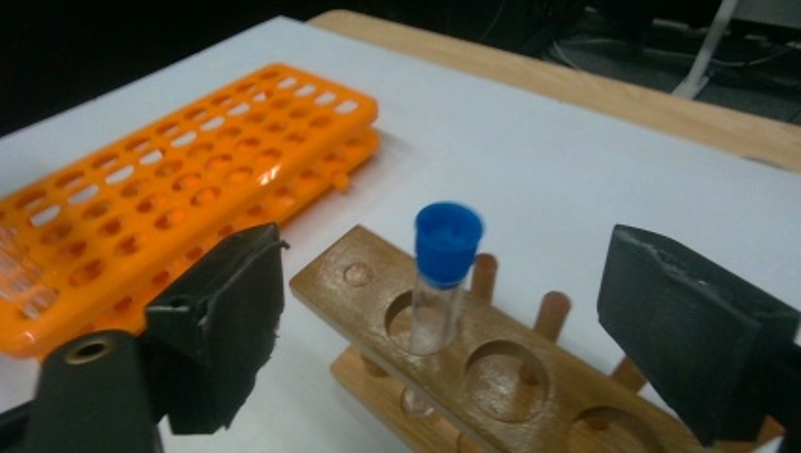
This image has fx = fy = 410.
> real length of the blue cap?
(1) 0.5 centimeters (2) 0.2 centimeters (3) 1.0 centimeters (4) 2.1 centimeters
(4) 2.1 centimeters
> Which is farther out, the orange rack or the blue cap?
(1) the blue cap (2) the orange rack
(2) the orange rack
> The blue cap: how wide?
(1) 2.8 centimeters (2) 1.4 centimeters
(2) 1.4 centimeters
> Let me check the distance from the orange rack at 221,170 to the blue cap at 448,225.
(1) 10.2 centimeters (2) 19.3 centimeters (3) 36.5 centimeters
(2) 19.3 centimeters
